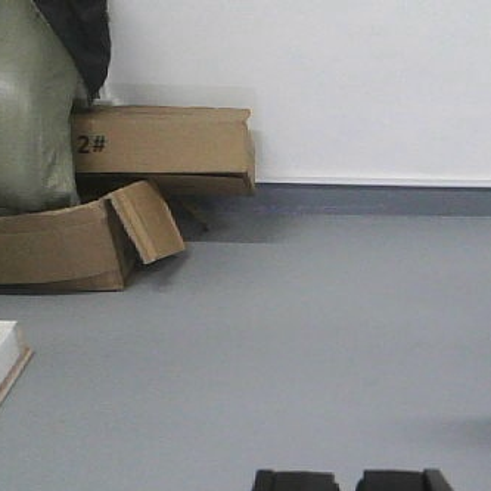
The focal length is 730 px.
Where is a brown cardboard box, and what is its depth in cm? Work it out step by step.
Position in the image: (192, 151)
Edge pixels: (163, 108), (163, 190)
Span in pixels = 190 − 108 = 82 px
Real span ≈ 24.9 cm
Depth = focal length × real span ÷ span in pixels = 730 × 24.9 ÷ 82 = 221.7 cm
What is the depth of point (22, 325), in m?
1.88
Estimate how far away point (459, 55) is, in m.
2.22
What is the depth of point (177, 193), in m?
2.22
